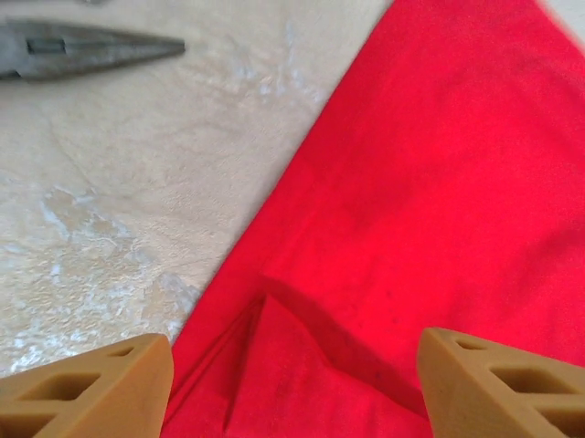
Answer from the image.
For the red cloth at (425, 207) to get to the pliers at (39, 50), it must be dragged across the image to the left.
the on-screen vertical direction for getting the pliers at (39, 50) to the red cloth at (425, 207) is down
